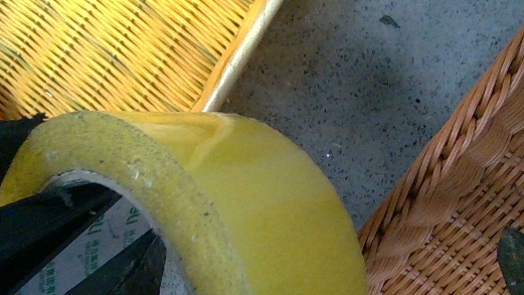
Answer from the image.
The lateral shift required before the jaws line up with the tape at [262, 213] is 1.4 centimetres left.
